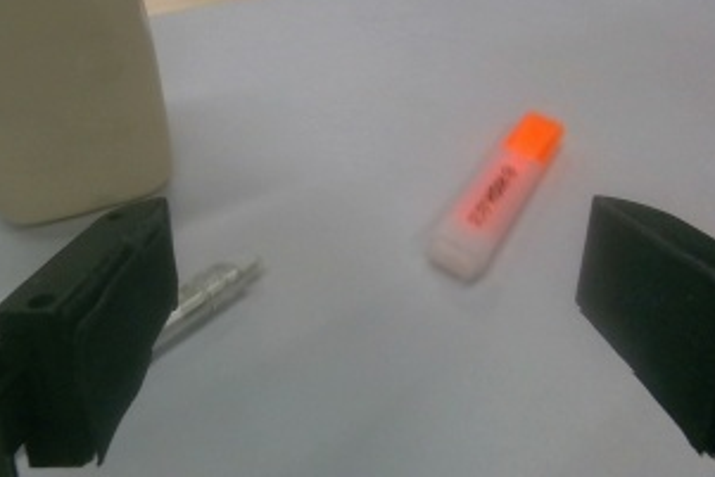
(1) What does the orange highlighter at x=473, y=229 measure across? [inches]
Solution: 1 inch
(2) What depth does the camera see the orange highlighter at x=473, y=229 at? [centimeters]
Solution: 22 centimeters
